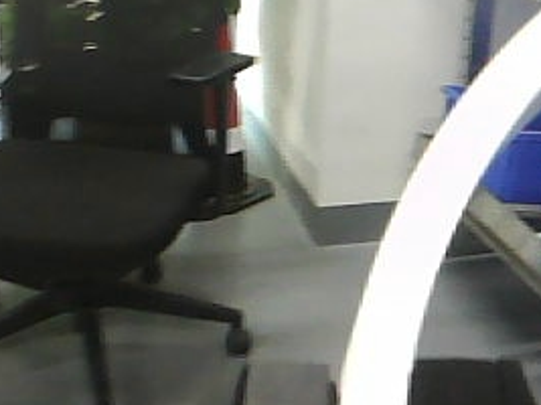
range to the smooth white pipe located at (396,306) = 0.3 ft
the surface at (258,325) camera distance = 7.4 ft
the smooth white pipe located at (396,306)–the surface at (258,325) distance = 7.2 ft
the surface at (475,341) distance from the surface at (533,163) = 1.4 ft
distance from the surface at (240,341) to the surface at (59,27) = 2.5 ft
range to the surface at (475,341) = 7.3 ft
